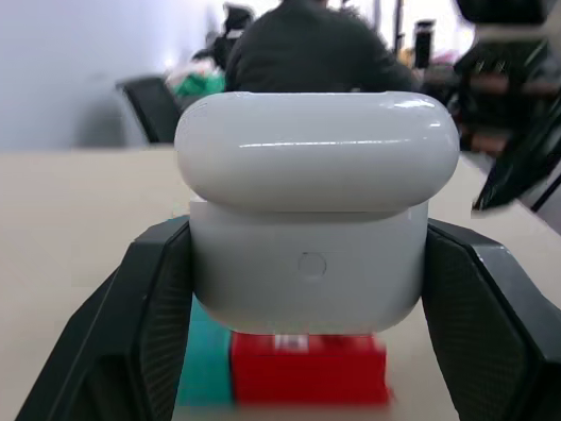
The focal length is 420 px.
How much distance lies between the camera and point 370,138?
0.076 m

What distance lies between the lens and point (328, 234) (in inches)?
3.34

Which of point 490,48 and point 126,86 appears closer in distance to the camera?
point 490,48

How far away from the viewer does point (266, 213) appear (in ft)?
0.278

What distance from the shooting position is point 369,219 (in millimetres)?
85

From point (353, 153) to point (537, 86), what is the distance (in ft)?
0.591

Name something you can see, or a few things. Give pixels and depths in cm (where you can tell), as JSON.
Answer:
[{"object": "case", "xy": [316, 226], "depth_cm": 8.5}, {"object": "person", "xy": [307, 43]}]

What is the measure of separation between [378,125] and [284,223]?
0.027 metres

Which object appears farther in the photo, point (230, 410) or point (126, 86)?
point (126, 86)

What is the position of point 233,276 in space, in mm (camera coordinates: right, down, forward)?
(-10, 14, 88)

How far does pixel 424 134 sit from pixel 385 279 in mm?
31

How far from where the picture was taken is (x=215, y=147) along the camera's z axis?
0.254 feet

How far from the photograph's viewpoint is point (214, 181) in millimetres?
78

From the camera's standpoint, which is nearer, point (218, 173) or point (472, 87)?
point (218, 173)

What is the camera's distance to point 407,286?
0.089 m

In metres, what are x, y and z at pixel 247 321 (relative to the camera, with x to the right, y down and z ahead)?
(-0.007, 0.024, 0.090)

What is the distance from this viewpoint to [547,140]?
204 millimetres

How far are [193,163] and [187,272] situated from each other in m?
0.025
